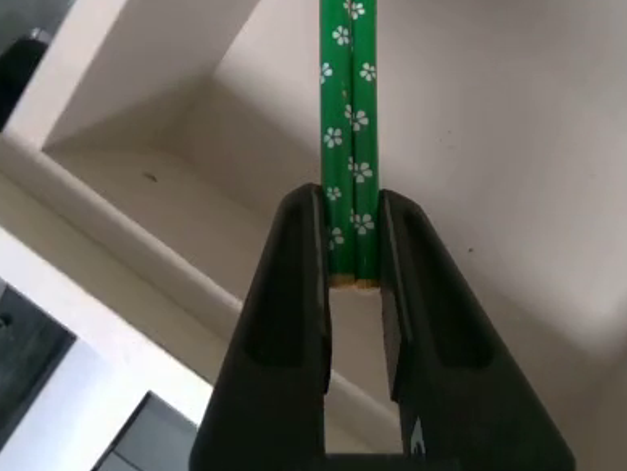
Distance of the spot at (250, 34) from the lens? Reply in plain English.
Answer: 33.4 centimetres from the camera.
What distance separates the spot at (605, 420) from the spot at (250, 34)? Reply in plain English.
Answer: It's about 31.4 centimetres.
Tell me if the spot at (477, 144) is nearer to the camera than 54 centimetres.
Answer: Yes.
